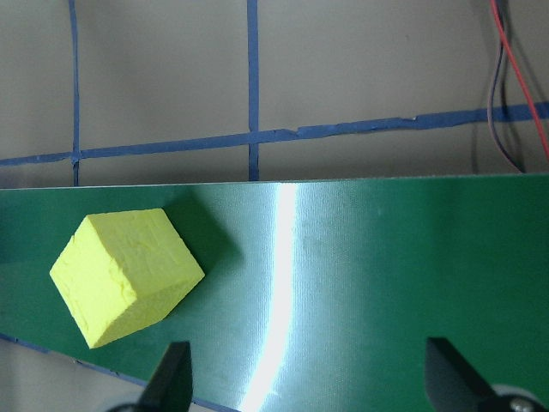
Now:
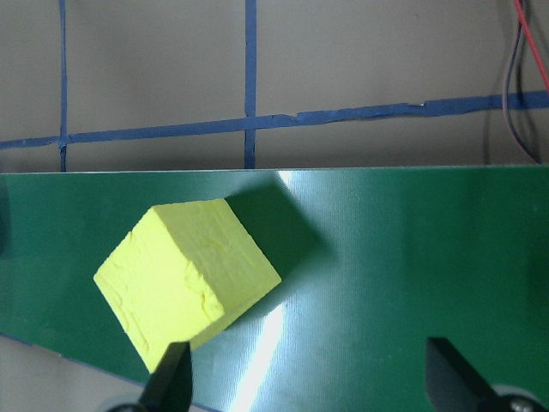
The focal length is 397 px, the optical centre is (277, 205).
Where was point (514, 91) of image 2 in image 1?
[499, 105]
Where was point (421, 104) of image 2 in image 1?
[413, 118]
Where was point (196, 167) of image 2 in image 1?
[203, 180]
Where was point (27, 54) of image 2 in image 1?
[41, 74]
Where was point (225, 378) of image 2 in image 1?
[234, 379]
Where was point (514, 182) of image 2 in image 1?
[494, 191]
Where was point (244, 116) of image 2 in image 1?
[247, 131]
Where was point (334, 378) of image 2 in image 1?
[335, 376]
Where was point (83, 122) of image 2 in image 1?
[95, 138]
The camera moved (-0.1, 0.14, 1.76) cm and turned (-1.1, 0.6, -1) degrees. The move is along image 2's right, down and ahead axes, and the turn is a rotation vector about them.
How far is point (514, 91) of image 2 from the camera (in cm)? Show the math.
Match in image 1: (499, 105)
Lens distortion: small
Without the rotation = (499, 105) rotated by (1.1, -0.6, 1) degrees = (496, 101)
Shift in x = 496 - 514 = -18 px
Pixels from centre = 496 - 277 = 219 px
Depth = (focal length · move right - pixels from centre · move ahead) / shift = (397 · (-0.1) - 219 · 1.76) / (-18) = (-39.7 - 385.44) / (-18) = -425.14 / (-18) = 23.6 cm
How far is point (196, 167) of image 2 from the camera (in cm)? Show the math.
Match in image 1: (203, 180)
Lens distortion: small
Without the rotation = (203, 180) rotated by (1.1, -0.6, 1) degrees = (199, 171)
Shift in y = 171 - 167 = 4 px, too small to triangulate
Depth ≈ 34.5 cm
